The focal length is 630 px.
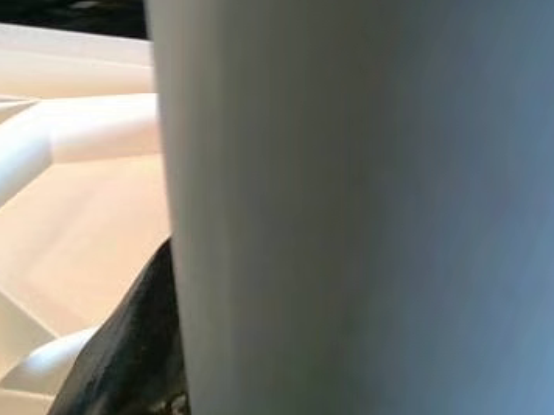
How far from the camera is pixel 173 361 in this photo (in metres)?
0.069

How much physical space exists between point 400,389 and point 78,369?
1.42 inches

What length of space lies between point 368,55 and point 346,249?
0.055 feet

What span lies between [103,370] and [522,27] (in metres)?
0.053

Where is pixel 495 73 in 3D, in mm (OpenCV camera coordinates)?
(17, -10, 46)

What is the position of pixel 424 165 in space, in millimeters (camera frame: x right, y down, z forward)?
(12, -3, 50)

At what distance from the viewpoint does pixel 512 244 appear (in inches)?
2.04

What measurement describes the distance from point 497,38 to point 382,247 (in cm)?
2.0

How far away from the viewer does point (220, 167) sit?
5.8 centimetres

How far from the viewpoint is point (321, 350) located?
0.060 meters

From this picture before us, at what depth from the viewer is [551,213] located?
0.050 meters

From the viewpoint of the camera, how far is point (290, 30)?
4.8 centimetres

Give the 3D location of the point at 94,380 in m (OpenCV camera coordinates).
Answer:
(-0.019, 0.018, 0.068)

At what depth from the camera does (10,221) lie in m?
0.246

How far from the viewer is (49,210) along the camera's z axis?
25.6cm

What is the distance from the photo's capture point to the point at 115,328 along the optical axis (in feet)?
0.235
